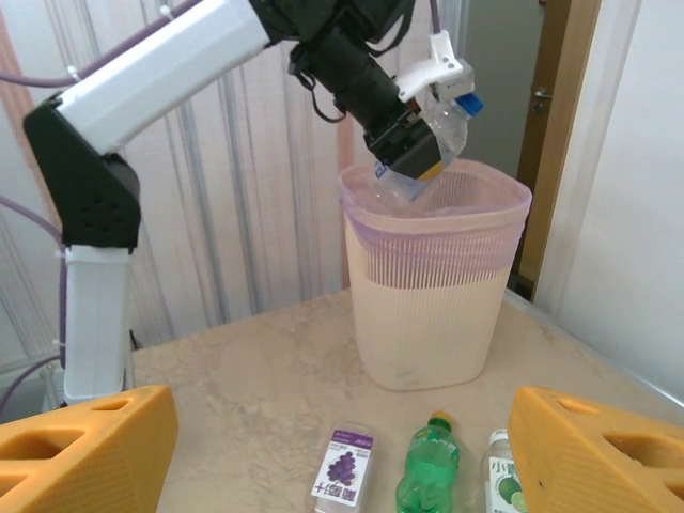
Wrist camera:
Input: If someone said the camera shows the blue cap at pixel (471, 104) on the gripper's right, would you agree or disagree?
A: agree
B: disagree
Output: A
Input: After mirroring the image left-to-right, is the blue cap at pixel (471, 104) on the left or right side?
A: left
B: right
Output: A
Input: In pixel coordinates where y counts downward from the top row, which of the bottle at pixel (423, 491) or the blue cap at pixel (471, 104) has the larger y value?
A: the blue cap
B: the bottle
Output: B
